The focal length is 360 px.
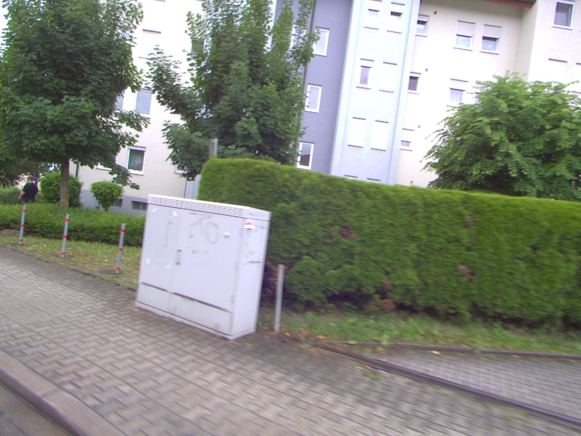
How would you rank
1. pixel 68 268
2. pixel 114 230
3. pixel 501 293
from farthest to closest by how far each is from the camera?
pixel 114 230 > pixel 68 268 > pixel 501 293

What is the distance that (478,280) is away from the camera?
5.09 metres

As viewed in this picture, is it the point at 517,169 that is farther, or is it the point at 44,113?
the point at 517,169

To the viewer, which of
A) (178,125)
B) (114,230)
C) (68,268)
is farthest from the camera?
(114,230)

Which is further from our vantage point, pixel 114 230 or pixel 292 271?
pixel 114 230

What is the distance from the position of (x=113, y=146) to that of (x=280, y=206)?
34.1 feet

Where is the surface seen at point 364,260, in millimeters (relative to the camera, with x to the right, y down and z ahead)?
(1000, 563, 4896)

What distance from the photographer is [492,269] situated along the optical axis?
508 centimetres

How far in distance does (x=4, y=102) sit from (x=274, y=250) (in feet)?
31.0

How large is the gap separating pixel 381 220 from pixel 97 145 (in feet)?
32.2

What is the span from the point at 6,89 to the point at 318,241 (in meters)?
10.1

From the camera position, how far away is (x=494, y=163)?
36.4 feet

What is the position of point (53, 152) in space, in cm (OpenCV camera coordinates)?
(-681, -180, 1014)

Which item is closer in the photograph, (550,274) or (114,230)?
(550,274)

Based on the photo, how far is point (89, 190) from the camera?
692 inches

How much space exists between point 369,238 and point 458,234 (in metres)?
1.31

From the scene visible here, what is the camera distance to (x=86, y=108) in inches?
402

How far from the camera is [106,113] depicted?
433 inches

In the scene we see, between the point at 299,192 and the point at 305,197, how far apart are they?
113 mm

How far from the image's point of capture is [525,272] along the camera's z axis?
5.17m

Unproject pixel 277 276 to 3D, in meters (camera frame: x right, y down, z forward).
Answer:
(-0.17, 0.77, 4.87)

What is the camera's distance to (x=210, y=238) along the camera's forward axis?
431cm

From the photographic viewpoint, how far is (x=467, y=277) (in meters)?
5.09
